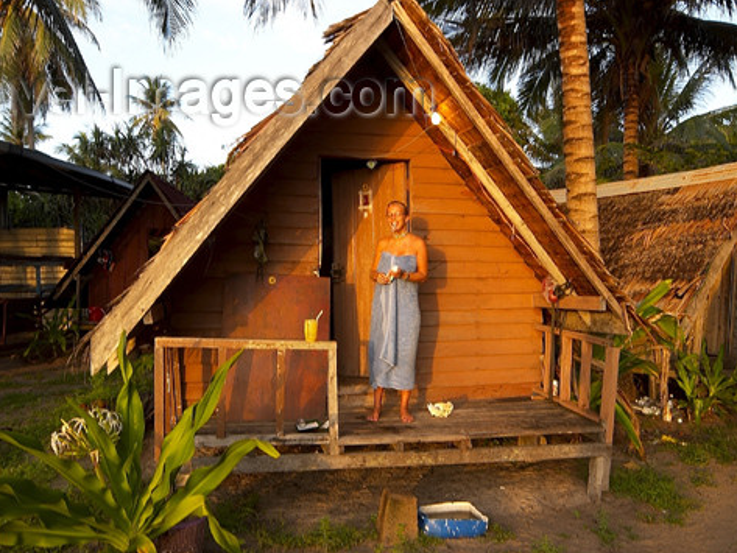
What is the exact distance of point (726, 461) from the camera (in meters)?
6.45

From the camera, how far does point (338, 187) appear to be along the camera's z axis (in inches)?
266

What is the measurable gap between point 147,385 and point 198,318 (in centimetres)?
475

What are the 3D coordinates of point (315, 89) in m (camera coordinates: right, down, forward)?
(-0.41, -1.46, 4.64)

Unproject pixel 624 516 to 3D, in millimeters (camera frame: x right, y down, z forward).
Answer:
(2237, 2101, 4969)

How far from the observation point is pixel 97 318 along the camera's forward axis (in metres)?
9.85

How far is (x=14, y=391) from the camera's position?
903 cm

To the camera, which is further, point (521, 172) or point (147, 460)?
point (147, 460)

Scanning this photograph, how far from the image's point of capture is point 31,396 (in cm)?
866

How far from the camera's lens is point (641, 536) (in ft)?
15.1

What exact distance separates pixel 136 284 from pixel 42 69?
18660 mm

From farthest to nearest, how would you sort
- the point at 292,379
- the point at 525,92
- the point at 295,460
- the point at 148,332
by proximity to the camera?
the point at 525,92 → the point at 148,332 → the point at 292,379 → the point at 295,460

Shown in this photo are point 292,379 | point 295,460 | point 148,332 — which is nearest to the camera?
point 295,460

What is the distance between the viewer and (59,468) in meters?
3.31

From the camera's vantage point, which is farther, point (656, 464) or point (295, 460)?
point (656, 464)

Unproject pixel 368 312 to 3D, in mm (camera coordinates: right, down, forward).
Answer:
(4, 403, 6444)

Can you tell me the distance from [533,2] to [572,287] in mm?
9162

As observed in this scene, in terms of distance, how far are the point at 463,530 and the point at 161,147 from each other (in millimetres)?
28303

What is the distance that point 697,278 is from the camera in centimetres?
814

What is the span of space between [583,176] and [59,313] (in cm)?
1096

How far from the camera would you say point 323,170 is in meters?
6.78

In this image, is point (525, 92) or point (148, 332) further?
point (525, 92)

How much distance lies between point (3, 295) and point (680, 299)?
16.9 metres
